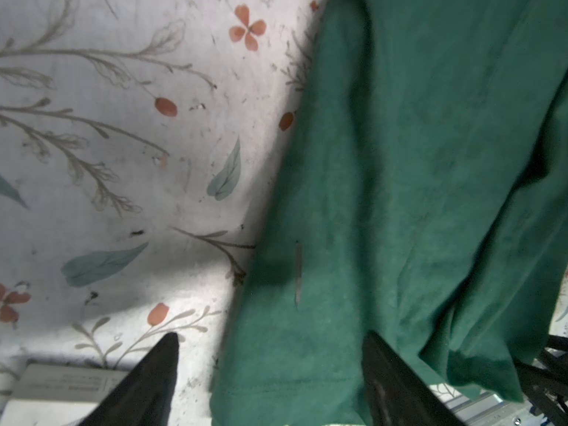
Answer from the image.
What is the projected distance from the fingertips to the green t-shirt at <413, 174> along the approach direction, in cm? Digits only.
5.8
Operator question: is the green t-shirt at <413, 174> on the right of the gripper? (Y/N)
Y
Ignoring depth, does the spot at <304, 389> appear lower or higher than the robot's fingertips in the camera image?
lower
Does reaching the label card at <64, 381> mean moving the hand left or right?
left
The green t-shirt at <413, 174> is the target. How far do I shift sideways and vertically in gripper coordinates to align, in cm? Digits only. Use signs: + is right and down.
7.6, -4.3
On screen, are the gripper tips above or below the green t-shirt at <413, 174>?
below
